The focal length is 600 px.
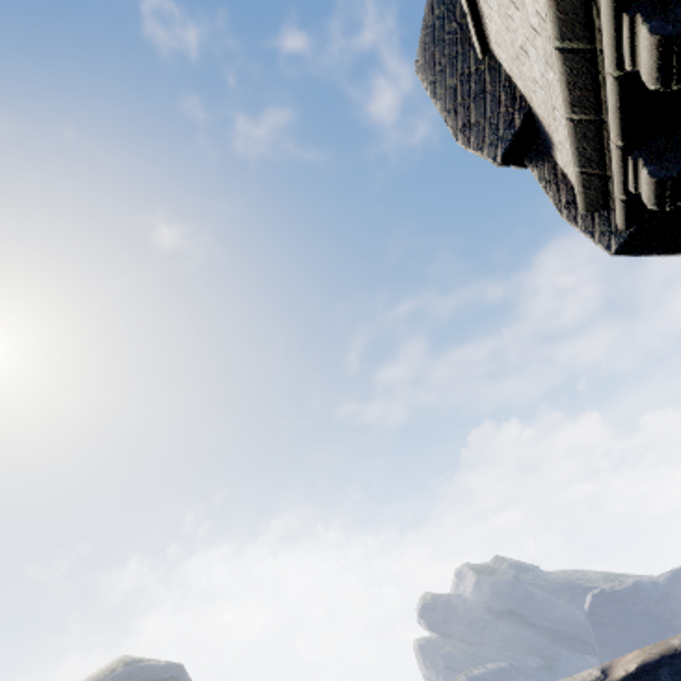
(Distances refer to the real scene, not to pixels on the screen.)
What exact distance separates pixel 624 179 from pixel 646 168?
30 centimetres

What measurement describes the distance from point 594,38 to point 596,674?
3284 mm

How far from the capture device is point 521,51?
445 cm

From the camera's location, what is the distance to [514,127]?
16.8ft

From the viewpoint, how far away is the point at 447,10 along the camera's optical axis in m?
5.91

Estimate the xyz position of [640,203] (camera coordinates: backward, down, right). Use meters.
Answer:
(-4.14, -0.91, 2.10)

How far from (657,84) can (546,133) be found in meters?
1.97

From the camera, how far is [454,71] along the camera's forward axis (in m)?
5.85

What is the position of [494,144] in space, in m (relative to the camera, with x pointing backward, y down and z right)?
(-5.38, -1.65, 1.37)

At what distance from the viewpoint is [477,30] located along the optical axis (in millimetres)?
5218

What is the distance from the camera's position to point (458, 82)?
5801 mm

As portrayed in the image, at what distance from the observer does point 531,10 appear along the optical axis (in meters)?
3.81

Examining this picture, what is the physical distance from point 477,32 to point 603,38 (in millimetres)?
2346

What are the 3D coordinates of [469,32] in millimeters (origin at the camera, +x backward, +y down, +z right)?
(-5625, -2652, 1184)

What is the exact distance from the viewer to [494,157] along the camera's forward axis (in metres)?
5.38

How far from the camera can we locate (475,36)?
17.3ft

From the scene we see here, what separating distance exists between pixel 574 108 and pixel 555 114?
59 centimetres
